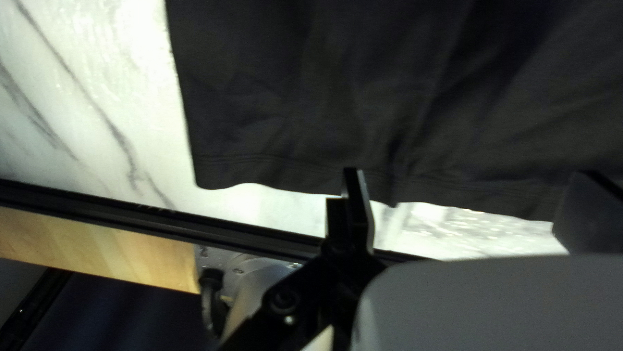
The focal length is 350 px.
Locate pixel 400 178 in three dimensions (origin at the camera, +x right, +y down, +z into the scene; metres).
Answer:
(0.055, -0.004, 0.221)

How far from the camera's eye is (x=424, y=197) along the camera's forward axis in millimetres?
232

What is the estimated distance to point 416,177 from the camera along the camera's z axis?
8.64 inches

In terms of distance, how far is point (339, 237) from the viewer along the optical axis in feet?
0.371

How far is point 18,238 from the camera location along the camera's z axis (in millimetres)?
369

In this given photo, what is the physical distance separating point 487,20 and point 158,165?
0.216 m

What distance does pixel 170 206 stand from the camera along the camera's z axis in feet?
0.933

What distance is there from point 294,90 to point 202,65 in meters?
0.048

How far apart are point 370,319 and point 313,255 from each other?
0.796ft

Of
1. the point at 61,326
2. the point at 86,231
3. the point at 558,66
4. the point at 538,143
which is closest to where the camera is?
the point at 558,66

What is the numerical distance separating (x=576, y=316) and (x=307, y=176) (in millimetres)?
174

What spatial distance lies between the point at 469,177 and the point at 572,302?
0.152m

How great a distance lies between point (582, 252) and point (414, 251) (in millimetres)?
155

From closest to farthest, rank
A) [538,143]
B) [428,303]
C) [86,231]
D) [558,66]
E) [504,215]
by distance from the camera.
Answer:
[428,303] → [558,66] → [538,143] → [504,215] → [86,231]

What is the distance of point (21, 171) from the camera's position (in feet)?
0.904

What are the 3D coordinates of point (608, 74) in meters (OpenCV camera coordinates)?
(0.134, -0.050, 0.161)

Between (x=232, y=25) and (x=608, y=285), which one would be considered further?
(x=232, y=25)

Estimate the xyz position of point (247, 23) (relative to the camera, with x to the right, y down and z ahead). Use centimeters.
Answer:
(-3.0, -7.6, 16.6)

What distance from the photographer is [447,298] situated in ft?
0.242

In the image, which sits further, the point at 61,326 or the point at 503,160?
the point at 61,326

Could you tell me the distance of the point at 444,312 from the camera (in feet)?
0.234

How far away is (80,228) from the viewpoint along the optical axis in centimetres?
34.2

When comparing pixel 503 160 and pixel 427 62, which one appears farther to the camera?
pixel 503 160
